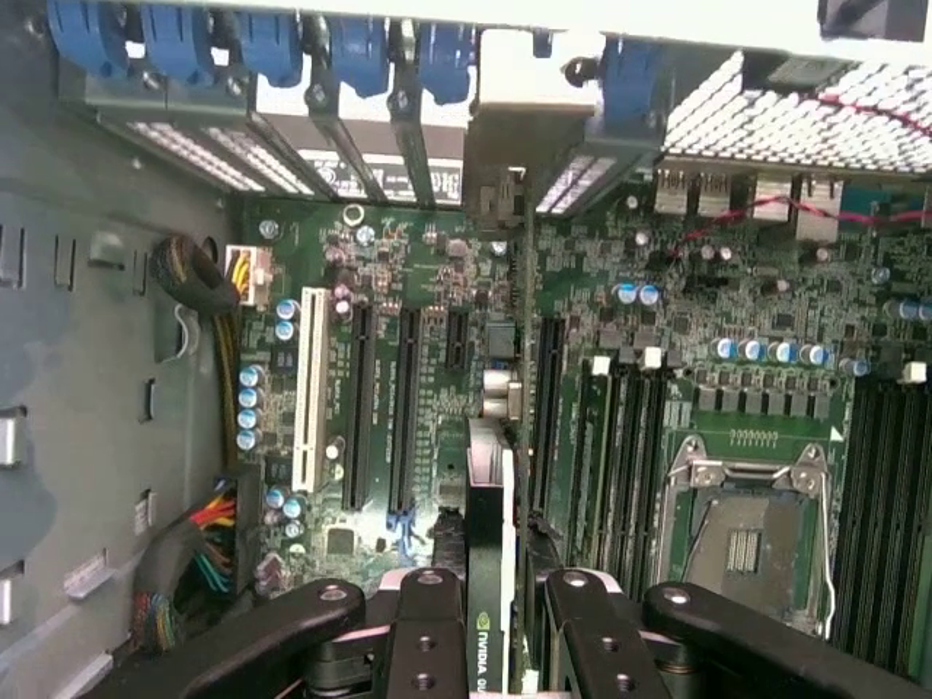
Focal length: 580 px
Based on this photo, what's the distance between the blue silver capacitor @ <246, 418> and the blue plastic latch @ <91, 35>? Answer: 15.4 centimeters
